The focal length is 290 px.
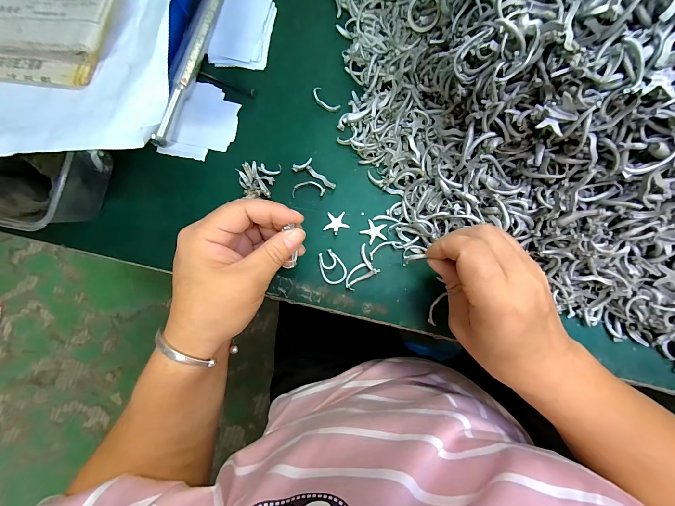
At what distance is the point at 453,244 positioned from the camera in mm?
191

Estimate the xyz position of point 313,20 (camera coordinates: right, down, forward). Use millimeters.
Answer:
(-26, -244, 303)

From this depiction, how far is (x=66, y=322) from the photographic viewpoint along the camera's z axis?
101.5 centimetres

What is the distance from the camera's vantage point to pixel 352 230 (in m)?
0.275

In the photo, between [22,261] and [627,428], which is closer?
[627,428]

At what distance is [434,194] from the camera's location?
0.839 ft

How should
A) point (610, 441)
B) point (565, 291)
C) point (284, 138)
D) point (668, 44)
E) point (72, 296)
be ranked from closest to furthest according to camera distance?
point (668, 44)
point (610, 441)
point (565, 291)
point (284, 138)
point (72, 296)

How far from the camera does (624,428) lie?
7.53 inches

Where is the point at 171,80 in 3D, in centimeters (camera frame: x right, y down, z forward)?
(-15.7, -16.3, 27.3)

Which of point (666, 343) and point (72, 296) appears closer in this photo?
point (666, 343)

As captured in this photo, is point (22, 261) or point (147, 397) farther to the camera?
point (22, 261)

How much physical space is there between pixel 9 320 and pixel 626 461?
1690 millimetres

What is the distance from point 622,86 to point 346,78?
0.215 meters

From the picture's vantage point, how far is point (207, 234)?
18.2 cm

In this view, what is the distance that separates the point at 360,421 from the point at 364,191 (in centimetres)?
19.4

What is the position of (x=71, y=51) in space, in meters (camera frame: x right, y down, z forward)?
(-0.173, -0.131, 0.187)

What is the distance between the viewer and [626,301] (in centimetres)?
23.9

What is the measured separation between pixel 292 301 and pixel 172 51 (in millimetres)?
270

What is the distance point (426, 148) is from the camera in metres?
0.251

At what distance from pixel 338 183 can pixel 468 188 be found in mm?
116

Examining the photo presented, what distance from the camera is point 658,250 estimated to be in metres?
0.218

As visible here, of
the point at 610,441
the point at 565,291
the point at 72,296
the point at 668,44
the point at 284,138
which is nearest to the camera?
the point at 668,44

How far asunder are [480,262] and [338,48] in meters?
0.260
